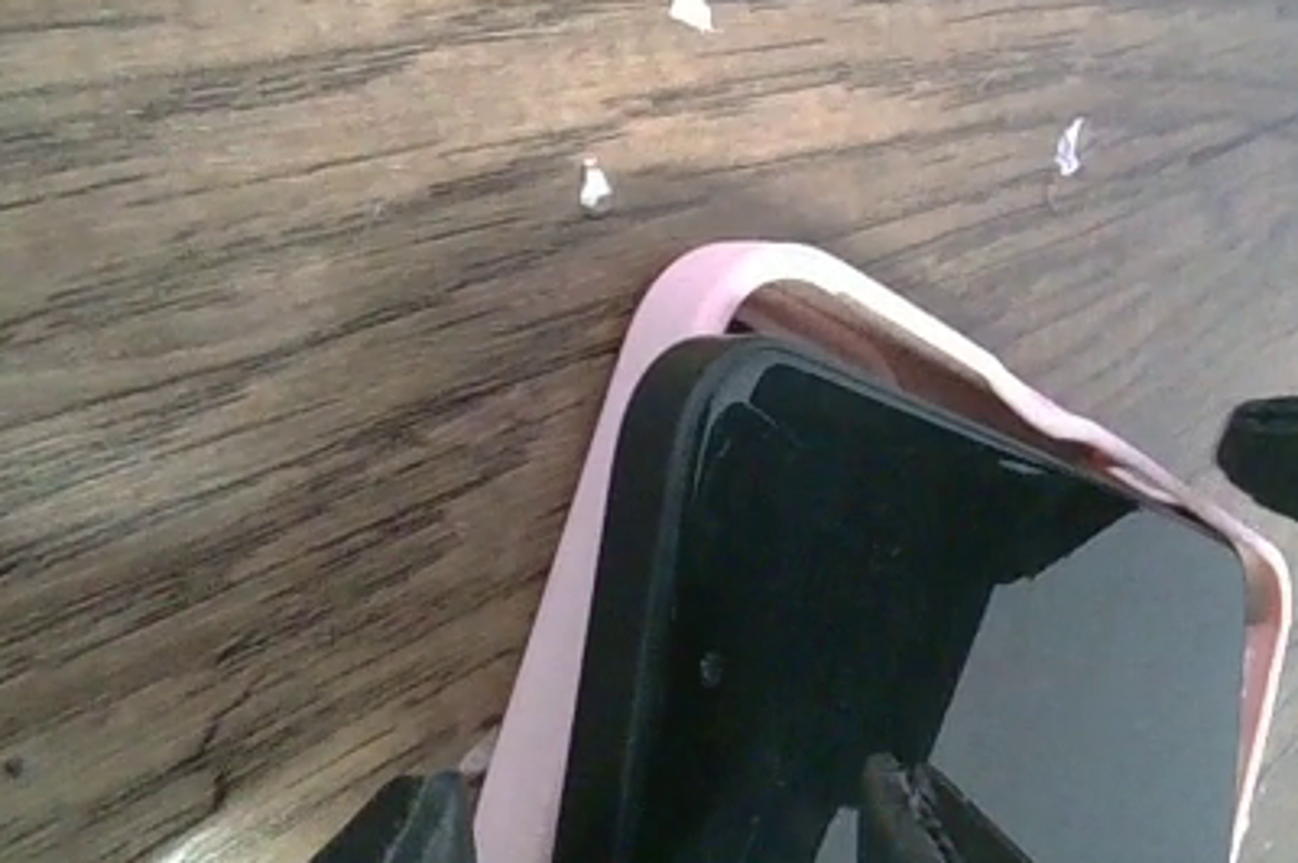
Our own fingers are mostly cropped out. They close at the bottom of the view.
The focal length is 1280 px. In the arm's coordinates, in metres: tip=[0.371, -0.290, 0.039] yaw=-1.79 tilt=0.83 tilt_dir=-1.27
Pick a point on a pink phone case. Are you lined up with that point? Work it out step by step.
Pink phone case: at (699, 293)
Spot straight below the gripper: (639, 835)
Gap right in the image: about 0.021 m
Gap up in the image: about 0.042 m
Image right, in the arm's axes = (cos(yaw), sin(yaw)) = (cos(-1.79), sin(-1.79)) = (-0.217, -0.976)
Image up, in the arm's axes = (-sin(yaw), cos(yaw)) = (0.976, -0.217)
Move = gap right * image right + gap up * image up = 0.021 * (-0.217, -0.976) + 0.042 * (0.976, -0.217) = (0.036, -0.030) m
Target = tip + move = (0.371, -0.290) + (0.036, -0.030) = (0.407, -0.320) m
Distance to move = sqrt(0.036^2 + (-0.030)^2) = 0.047 m
Lined up (within 0.02 m)? 0.047 >= 0.02, so no
